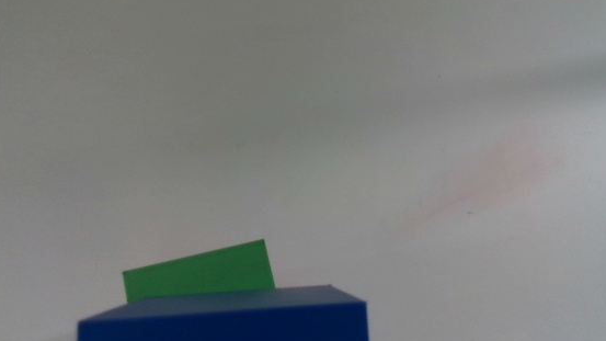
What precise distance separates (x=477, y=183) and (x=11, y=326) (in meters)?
0.256

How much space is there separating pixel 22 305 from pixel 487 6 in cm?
30.0

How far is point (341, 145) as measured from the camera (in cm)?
27.2

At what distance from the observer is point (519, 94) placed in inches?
10.85

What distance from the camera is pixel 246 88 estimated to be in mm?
276

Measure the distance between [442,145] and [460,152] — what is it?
0.011 meters

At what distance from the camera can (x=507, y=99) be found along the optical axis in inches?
10.84

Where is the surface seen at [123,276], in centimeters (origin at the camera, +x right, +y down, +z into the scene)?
(-9.4, 5.6, 26.3)

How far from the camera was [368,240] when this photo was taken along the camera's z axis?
0.869 ft

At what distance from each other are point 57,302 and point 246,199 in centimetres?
11.0

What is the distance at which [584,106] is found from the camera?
0.275 metres

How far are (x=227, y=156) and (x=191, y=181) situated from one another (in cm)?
2.4

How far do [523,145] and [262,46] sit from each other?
15.4 cm

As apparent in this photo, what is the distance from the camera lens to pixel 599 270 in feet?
0.861

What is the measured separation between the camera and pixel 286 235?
26.5 cm

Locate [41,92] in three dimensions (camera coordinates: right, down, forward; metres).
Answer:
(-0.144, -0.043, 0.275)

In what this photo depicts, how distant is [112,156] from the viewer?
0.888 ft

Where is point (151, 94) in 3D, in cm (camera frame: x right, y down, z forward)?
(-8.3, -4.2, 27.5)
